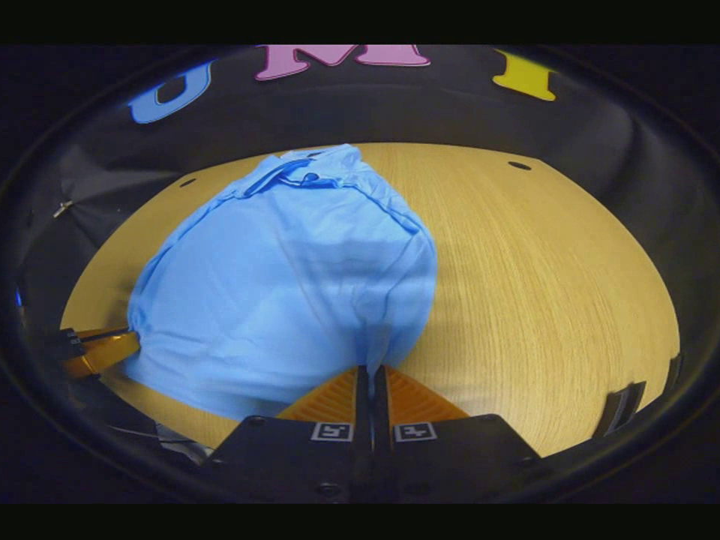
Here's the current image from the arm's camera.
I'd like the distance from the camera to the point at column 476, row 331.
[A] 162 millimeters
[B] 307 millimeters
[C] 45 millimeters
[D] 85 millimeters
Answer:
[A]
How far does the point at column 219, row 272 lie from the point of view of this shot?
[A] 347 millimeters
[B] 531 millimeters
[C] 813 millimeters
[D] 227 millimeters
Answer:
[D]
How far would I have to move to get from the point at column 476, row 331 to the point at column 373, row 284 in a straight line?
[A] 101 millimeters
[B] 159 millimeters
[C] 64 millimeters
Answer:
[A]
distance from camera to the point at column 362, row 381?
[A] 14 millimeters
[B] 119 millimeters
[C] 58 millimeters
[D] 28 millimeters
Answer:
[B]
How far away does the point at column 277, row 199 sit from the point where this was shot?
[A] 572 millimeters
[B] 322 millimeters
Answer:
[B]
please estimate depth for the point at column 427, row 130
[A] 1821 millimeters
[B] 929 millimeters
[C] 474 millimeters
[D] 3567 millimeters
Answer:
[C]
